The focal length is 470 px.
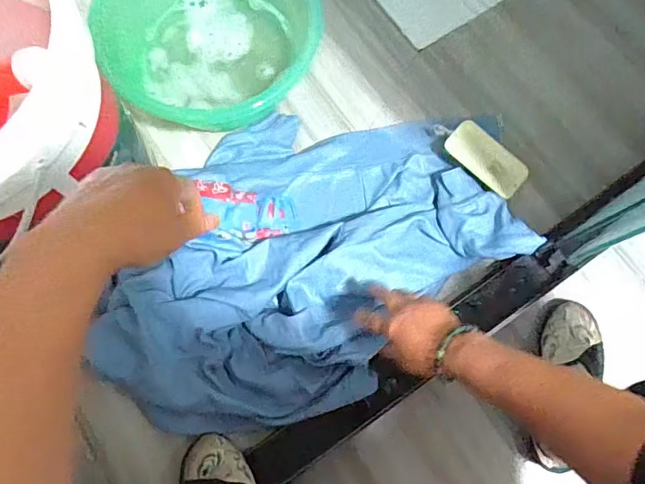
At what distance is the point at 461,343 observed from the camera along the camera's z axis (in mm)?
456

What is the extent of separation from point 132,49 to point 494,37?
1.881 feet

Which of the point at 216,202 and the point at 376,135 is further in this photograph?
the point at 376,135

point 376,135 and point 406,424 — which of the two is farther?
point 376,135

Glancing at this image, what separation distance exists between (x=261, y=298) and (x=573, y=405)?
0.42 meters

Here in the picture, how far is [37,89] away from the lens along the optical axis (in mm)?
411

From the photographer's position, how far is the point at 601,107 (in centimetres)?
73.5

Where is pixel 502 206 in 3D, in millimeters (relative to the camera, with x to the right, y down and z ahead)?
(264, -52, 696)

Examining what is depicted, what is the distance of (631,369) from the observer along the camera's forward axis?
0.72 metres

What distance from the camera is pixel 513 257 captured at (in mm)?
677

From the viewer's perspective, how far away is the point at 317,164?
2.490 feet

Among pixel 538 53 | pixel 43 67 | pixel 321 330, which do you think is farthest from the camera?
pixel 538 53

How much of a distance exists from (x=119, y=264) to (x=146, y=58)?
0.59m

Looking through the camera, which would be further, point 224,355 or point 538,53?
point 538,53

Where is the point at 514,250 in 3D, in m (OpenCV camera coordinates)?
(0.271, 0.012, 0.670)

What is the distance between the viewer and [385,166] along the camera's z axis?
74.7cm

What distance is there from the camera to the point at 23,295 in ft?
0.73

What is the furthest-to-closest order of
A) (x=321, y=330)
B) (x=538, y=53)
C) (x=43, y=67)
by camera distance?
(x=538, y=53), (x=321, y=330), (x=43, y=67)

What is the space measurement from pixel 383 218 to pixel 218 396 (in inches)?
13.67

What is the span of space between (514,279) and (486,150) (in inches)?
7.65

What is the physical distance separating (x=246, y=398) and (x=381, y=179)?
1.266 feet

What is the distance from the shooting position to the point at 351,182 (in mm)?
753

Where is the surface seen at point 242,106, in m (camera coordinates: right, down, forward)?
(-0.128, -0.218, 0.762)
